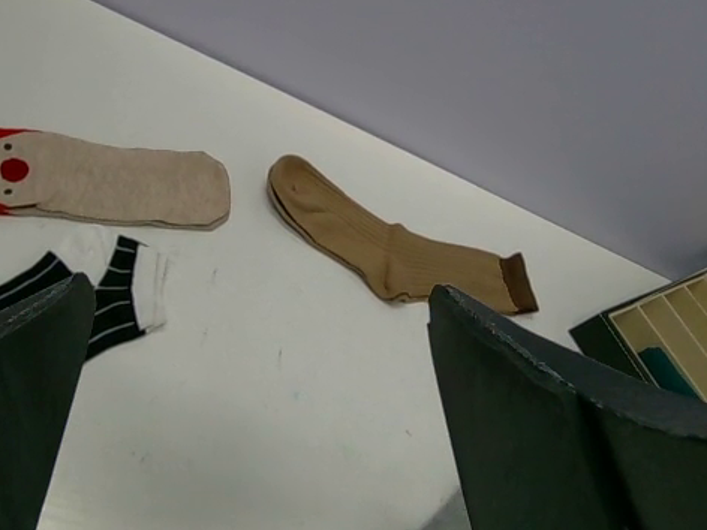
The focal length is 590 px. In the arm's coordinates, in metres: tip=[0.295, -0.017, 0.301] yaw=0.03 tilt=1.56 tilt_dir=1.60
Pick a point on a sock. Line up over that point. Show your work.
Sock: pixel (402, 265)
Where the gripper would land: (77, 523)
Error right in the picture ≈ 0.252 m
Error up in the picture ≈ 0.254 m
Picture right, in the arm's axes = (cos(yaw), sin(yaw)) = (cos(0.03), sin(0.03)) = (1.000, 0.030)
Picture up, in the arm's axes = (-sin(yaw), cos(yaw)) = (-0.030, 1.000)
Move = error right × picture right + error up × picture up = 0.252 × (1.000, 0.030) + 0.254 × (-0.030, 1.000) = (0.244, 0.262) m
New position = tip + move = (0.295, -0.017) + (0.244, 0.262) = (0.539, 0.245) m
Length of the move = √(0.244² + 0.262²) = 0.358 m
Lined up already (within 0.02 m)? 0.358 ≥ 0.02, so no
